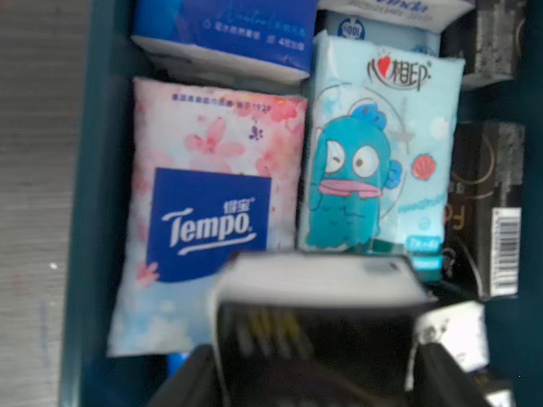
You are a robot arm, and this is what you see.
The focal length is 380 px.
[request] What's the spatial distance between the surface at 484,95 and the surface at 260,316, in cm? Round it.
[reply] ~13 cm
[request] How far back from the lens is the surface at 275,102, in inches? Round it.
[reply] The surface at 275,102 sits about 4 in away.
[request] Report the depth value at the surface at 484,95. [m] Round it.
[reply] Roughly 0.15 m from the viewpoint.
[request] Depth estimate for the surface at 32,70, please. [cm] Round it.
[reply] About 15 cm from the camera.
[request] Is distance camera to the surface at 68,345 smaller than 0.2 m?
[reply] yes
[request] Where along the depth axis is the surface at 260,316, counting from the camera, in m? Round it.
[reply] That's 0.08 m.
